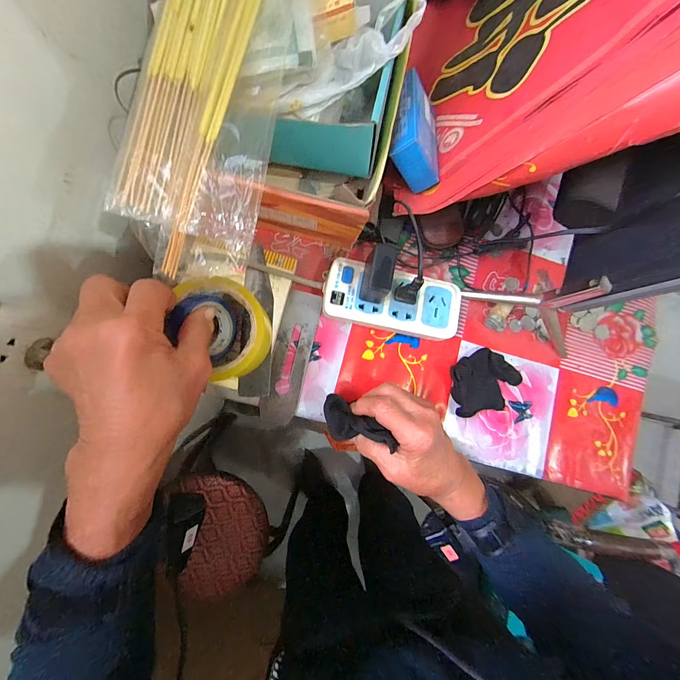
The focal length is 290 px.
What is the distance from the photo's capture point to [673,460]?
1.347 meters

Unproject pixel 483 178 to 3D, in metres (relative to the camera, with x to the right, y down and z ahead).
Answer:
(0.142, -0.160, 0.291)

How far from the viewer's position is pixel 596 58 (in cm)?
22.7

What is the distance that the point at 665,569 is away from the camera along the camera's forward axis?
651 millimetres

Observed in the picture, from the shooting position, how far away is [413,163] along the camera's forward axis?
0.312 m

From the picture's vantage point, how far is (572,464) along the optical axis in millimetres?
399

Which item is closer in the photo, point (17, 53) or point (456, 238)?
point (17, 53)

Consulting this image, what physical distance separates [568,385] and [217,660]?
872 mm

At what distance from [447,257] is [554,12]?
0.239 m

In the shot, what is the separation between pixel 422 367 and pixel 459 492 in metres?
0.147

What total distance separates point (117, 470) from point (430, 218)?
0.399m

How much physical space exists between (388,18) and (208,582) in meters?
1.006

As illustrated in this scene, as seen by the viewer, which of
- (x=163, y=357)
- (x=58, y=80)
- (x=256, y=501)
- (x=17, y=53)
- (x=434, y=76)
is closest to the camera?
(x=163, y=357)

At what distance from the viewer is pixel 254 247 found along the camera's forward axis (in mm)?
345

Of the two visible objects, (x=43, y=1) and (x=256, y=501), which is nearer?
(x=43, y=1)

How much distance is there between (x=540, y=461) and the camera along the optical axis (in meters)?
0.392

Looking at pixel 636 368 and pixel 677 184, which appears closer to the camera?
pixel 677 184

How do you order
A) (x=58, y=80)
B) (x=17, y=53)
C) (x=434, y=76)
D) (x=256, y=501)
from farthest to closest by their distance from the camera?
(x=256, y=501)
(x=434, y=76)
(x=58, y=80)
(x=17, y=53)

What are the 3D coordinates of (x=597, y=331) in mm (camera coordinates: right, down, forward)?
(368, -11, 419)

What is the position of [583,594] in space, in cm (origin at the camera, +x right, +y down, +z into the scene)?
(27.4, 28.7, 33.1)

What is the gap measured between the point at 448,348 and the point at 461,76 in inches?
13.26

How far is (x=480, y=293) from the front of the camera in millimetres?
397

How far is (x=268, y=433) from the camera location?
3.616 feet
